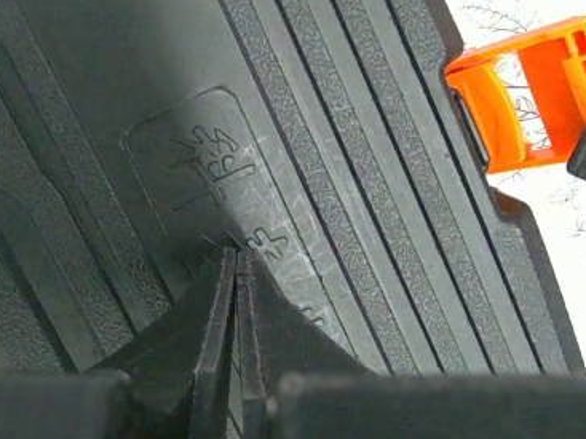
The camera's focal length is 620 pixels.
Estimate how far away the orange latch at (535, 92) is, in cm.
16.4
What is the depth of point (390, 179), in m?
0.151
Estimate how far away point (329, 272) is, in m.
0.151
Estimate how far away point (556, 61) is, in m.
0.156
